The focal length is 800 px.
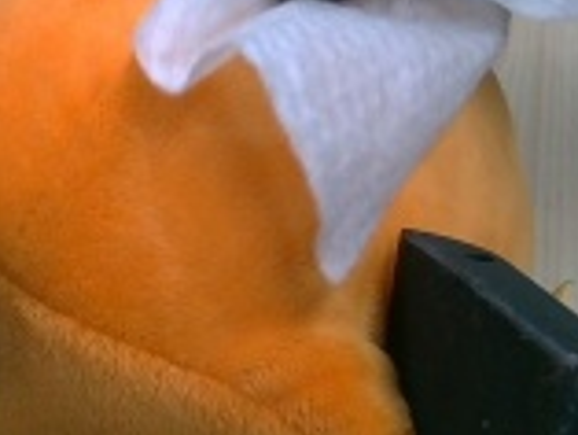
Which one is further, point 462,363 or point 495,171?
point 495,171

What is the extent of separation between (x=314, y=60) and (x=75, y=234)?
3.5 centimetres

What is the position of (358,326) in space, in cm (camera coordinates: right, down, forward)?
(0.8, 1.2, 9.5)

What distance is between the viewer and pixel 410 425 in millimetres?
94

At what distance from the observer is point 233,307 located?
0.283 ft

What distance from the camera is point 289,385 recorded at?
0.09m

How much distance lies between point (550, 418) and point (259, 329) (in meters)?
0.03

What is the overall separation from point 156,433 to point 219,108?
1.39 inches

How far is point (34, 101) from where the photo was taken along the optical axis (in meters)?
0.09

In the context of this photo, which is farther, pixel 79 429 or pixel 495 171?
pixel 495 171

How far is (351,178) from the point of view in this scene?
8.9cm

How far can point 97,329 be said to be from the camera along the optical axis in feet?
0.28

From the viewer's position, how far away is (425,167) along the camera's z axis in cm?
10.4

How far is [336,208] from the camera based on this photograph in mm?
87

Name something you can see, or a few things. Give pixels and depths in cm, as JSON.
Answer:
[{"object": "toy", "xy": [71, 197], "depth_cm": 8.4}]

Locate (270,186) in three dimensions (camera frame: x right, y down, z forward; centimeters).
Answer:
(-0.2, -0.3, 8.6)
